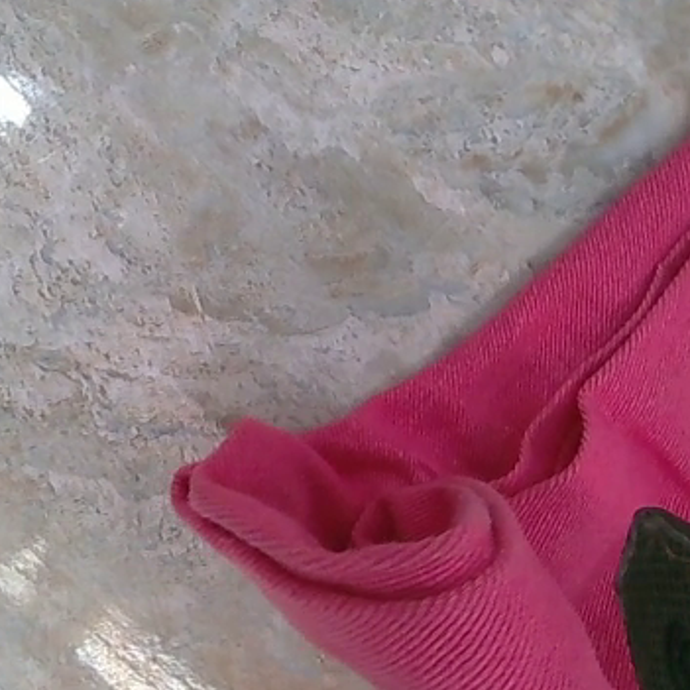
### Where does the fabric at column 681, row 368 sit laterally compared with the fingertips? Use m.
Right: 0.121 m

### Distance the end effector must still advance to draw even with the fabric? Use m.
0.112 m

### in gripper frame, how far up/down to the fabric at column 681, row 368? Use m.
Down: 0.043 m

